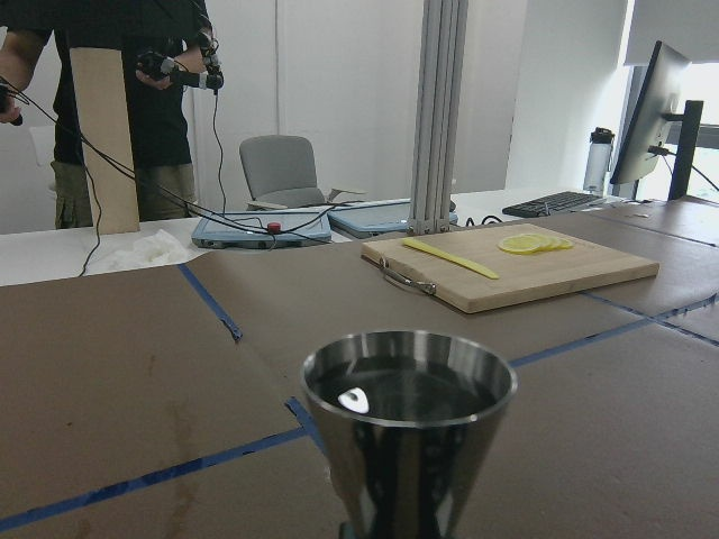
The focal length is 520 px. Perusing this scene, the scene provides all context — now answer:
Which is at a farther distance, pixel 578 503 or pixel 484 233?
pixel 484 233

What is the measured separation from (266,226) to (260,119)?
1685 mm

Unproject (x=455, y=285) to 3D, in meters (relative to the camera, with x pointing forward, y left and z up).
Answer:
(0.586, -0.107, -0.015)

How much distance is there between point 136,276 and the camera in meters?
0.638

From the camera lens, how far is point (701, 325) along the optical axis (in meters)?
0.550

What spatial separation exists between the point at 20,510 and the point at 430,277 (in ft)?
1.441

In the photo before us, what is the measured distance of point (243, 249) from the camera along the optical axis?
1.102m

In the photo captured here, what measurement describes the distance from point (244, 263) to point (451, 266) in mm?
271

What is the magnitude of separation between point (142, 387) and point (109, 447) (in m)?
0.073

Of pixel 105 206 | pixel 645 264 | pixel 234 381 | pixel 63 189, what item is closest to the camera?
pixel 234 381

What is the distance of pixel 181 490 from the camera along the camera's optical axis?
0.994ft

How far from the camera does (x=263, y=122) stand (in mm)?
2645

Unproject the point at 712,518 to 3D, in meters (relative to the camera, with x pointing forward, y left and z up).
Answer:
(0.294, -0.200, -0.139)

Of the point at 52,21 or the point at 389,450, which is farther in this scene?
the point at 52,21

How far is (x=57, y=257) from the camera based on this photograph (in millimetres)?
1023

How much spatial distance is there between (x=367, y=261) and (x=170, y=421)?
0.401 meters

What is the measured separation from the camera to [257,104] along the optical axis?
8.521 ft

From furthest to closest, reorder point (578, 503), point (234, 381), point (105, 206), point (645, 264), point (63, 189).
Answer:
point (63, 189) → point (105, 206) → point (645, 264) → point (234, 381) → point (578, 503)

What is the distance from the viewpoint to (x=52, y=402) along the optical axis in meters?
0.382

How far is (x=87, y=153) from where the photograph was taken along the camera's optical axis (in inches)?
44.33

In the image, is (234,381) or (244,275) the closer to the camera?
(234,381)

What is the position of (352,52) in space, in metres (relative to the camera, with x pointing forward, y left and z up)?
(2.774, 0.042, 1.171)

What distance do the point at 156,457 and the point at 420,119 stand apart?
59.9cm
